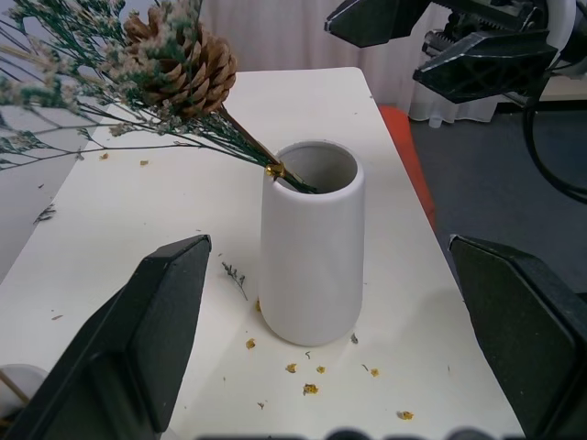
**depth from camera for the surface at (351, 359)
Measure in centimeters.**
26.4 centimeters.

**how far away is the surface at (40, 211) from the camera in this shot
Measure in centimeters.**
38.4 centimeters.

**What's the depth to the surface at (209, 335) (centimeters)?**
27.9 centimeters.

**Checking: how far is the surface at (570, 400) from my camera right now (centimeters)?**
6.2 centimeters.

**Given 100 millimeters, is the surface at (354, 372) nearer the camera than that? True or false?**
False.

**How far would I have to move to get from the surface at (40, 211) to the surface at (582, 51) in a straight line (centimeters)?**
47.1 centimeters.

